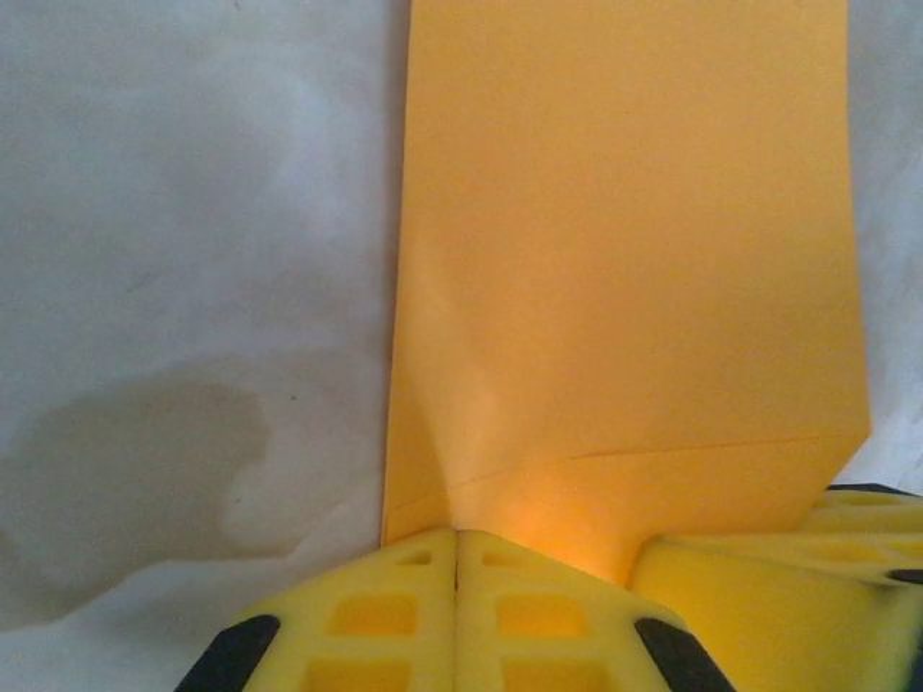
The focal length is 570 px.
Depth of the orange paper seen at <629, 366> from the viewer?
(A) 10.8 cm
(B) 20.4 cm
(A)
In the camera on the hand, the orange paper seen at <629, 366> is how much up or down from the gripper center line?
(A) 2.2 cm up
(B) 2.2 cm down
(A)
how far left or right do the fingers have to go to be in line with the orange paper seen at <629, 366>
(A) 3.3 cm to the right
(B) 3.3 cm to the left
(A)
